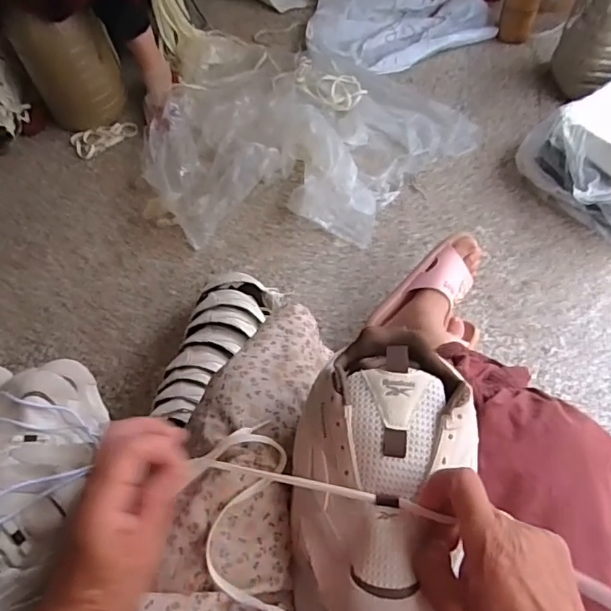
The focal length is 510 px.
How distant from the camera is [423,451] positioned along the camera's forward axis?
35.2 centimetres

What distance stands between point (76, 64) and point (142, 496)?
3.762 ft

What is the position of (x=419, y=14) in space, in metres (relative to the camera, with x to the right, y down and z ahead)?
(0.318, -0.815, 1.424)

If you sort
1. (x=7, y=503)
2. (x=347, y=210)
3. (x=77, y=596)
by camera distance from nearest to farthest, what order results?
(x=77, y=596) → (x=7, y=503) → (x=347, y=210)

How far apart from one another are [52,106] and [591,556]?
137.2 cm

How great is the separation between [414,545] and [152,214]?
90.4 centimetres

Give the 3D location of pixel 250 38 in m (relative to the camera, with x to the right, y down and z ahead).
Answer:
(-0.160, -0.782, 1.493)

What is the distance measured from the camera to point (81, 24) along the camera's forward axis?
111.3 centimetres

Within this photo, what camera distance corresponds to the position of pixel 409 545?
0.333 m

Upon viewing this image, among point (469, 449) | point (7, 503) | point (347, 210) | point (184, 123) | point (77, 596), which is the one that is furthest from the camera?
point (184, 123)

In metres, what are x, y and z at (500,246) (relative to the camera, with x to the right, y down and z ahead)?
(0.390, -0.118, 1.019)

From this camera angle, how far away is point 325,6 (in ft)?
4.933

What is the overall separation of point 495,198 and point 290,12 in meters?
0.906

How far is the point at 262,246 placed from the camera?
105.5 cm

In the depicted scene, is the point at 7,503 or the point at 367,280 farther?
the point at 367,280

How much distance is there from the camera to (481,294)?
956 millimetres

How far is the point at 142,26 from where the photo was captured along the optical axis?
1113 mm

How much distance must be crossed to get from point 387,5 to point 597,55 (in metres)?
0.595

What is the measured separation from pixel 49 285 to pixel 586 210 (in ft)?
3.515

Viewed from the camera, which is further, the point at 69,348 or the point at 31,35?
the point at 31,35

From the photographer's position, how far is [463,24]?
1.399m

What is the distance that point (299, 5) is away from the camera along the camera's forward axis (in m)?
1.540

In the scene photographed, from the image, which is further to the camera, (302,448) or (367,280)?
(367,280)
